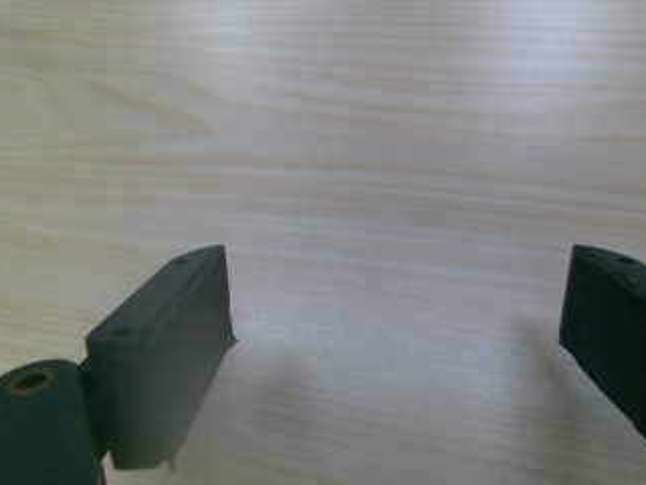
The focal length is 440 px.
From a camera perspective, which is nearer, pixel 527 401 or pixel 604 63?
pixel 527 401

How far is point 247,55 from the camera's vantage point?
189 mm

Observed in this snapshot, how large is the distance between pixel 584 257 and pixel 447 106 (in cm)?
9.5

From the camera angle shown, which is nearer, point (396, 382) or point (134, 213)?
point (396, 382)

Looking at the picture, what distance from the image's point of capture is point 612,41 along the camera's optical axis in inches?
6.42

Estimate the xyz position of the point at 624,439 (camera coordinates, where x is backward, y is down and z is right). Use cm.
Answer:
(-10.6, 5.0, 7.7)

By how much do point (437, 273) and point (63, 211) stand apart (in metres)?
0.13

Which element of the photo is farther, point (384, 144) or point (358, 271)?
point (384, 144)

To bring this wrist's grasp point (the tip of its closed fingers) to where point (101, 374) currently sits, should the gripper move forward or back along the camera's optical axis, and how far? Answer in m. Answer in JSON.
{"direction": "back", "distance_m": 0.047}

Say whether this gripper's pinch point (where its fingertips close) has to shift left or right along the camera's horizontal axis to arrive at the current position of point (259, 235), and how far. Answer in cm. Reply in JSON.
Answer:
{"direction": "left", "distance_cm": 3.8}

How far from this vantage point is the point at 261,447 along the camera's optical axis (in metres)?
0.12

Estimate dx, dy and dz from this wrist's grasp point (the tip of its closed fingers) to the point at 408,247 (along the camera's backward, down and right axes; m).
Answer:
(-0.027, -0.005, 0.010)

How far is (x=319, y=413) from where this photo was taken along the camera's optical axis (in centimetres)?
12.0

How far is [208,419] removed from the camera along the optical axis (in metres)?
0.12

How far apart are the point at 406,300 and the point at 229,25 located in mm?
151

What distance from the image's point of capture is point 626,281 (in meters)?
0.07

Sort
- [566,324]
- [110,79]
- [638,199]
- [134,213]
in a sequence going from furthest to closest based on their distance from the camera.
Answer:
[110,79] → [134,213] → [638,199] → [566,324]

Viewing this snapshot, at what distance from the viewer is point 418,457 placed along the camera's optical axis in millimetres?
111

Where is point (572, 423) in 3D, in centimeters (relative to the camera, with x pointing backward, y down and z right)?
(-10.9, 4.7, 6.5)

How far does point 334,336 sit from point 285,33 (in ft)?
0.45

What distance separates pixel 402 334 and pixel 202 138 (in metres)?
0.10

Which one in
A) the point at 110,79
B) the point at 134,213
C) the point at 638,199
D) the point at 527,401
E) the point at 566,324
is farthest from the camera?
the point at 110,79

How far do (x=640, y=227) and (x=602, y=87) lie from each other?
0.06 m

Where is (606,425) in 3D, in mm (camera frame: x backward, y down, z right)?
(-107, 47, 73)

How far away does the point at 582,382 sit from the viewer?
0.11m

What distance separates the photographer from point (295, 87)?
177 millimetres

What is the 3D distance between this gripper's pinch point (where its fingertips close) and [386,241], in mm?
30
